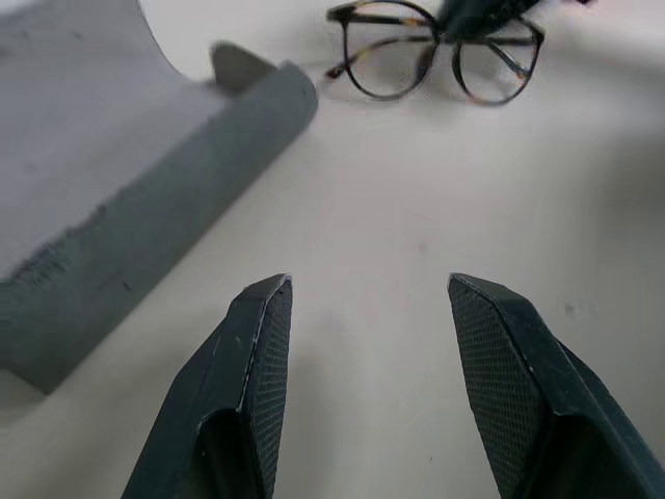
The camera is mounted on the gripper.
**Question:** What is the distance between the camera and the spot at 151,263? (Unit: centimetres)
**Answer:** About 14.3 centimetres

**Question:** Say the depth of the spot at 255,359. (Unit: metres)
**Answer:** About 0.068 metres

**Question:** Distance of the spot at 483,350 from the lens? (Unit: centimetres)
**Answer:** About 8.0 centimetres

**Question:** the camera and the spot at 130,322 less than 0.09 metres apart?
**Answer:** No

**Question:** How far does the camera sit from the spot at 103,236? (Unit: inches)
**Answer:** About 4.9 inches

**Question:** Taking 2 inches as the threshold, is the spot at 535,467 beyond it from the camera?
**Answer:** Yes

